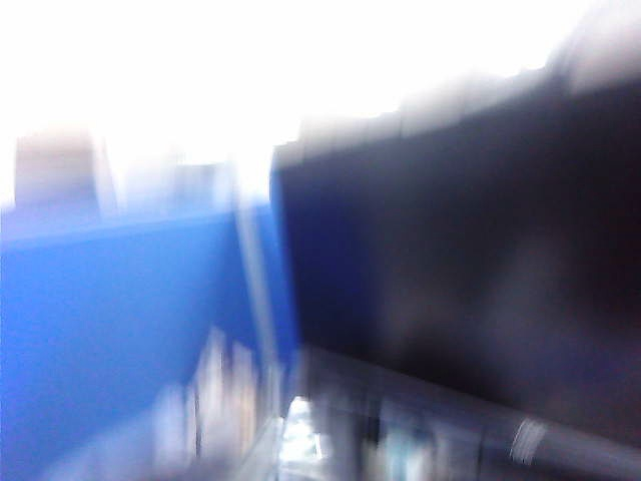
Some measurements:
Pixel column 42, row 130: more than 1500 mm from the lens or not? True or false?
False
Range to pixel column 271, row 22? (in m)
0.837 m
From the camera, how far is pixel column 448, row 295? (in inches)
18.6 in
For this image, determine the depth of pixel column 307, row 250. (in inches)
23.0 in
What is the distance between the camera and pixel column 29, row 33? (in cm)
83.3 cm
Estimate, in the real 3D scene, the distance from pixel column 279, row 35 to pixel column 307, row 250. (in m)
0.457 m
